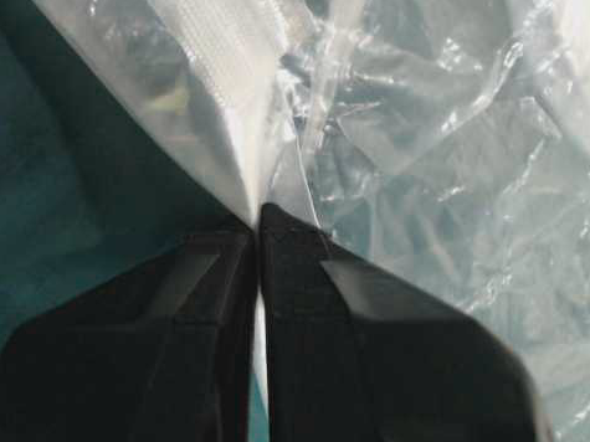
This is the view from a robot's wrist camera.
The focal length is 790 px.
Prompt: Along the viewing direction, how far away is the spot at pixel x=70, y=92? A rough figure will do. Spell it out.
Response: Fifteen centimetres

Prompt: Would you say the spot at pixel x=349, y=133 or the spot at pixel x=44, y=60 is farther from the camera?
Response: The spot at pixel x=349, y=133

Prompt: For the spot at pixel x=1, y=297 and the spot at pixel x=343, y=111, which is farther from the camera?
Response: The spot at pixel x=343, y=111

